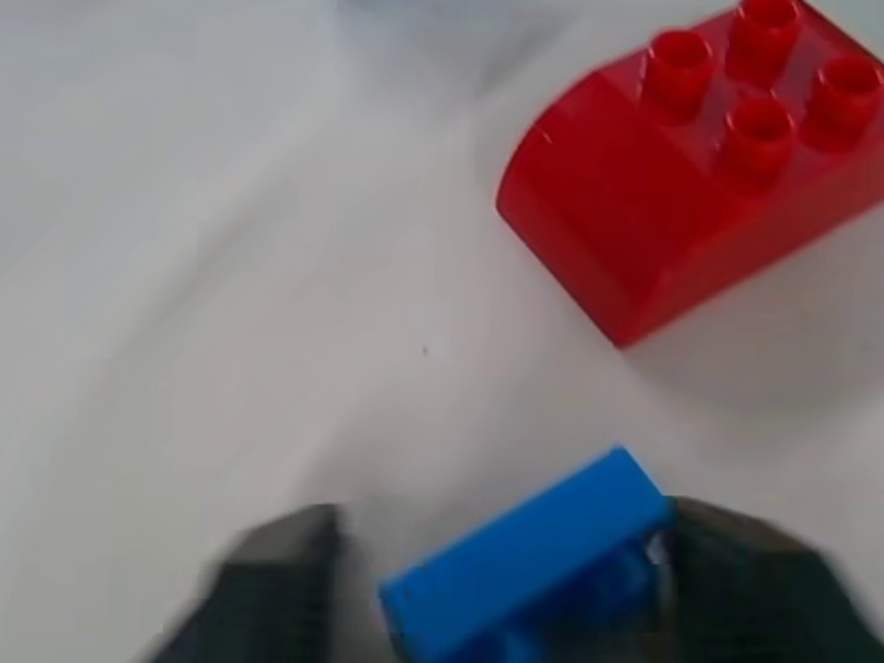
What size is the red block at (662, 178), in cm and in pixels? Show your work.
Physical size: about 5.2 cm
Endpoints: (535, 251), (874, 58)
Apparent size = sqrt((874 - 535)^2 + (251 - 58)^2) = 390 px
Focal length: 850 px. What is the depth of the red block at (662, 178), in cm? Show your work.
Depth = focal length * physical size / apparent size = 850 * 5.2 / 390 = 11.3 cm
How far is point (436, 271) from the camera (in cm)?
13.0
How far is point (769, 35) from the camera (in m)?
0.116
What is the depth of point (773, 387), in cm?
11.9
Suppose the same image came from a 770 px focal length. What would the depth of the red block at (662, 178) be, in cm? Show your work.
Depth = focal length * physical size / apparent size = 770 * 5.2 / 390 = 10.3 cm
